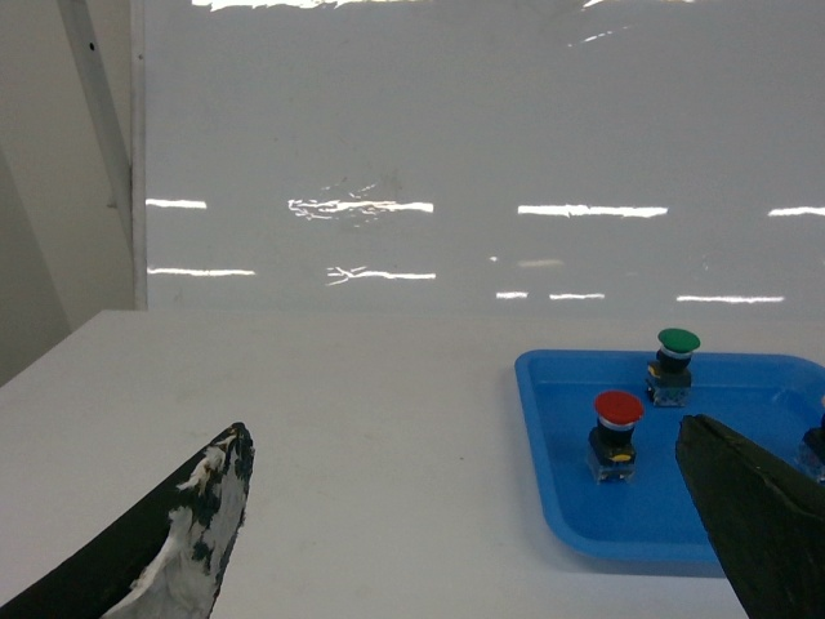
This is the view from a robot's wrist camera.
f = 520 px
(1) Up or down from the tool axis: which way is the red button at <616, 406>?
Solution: down
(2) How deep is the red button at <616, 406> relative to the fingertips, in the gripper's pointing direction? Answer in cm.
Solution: 25
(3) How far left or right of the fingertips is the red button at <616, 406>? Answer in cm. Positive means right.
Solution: 14
